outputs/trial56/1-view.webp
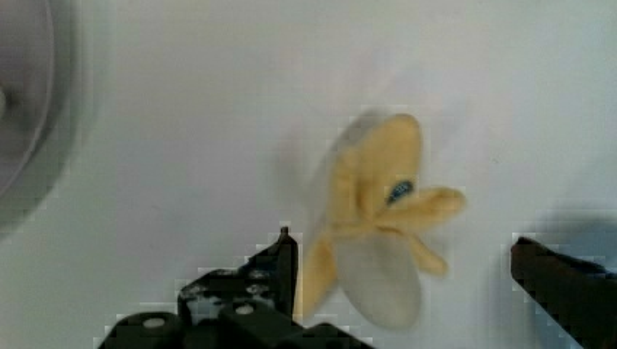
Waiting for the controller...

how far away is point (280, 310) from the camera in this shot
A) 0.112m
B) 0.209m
A
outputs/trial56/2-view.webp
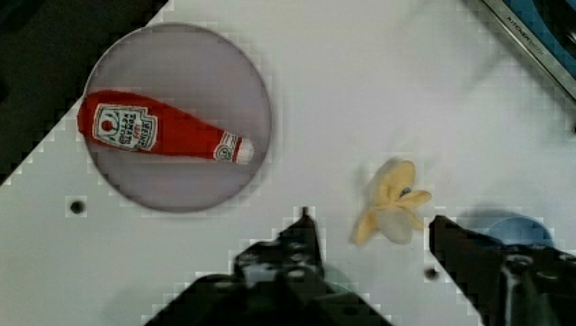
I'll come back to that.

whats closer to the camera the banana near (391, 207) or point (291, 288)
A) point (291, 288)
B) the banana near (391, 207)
A
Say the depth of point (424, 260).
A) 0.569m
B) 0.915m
A
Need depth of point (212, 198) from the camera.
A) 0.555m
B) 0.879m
A
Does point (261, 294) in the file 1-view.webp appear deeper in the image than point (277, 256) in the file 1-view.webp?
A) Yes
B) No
B
